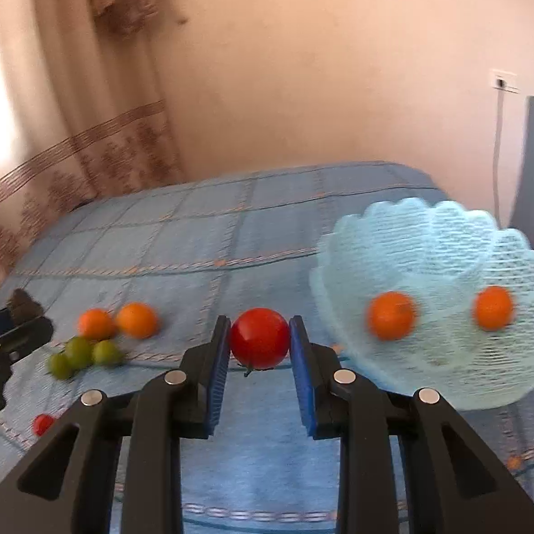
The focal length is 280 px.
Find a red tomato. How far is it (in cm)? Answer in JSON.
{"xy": [259, 333], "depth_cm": 10.9}
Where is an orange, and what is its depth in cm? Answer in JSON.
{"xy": [392, 313], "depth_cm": 18.0}
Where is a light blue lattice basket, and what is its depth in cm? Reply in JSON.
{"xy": [440, 253], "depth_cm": 23.9}
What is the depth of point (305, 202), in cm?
39.6
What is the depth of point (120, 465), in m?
0.140
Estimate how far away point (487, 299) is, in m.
0.164
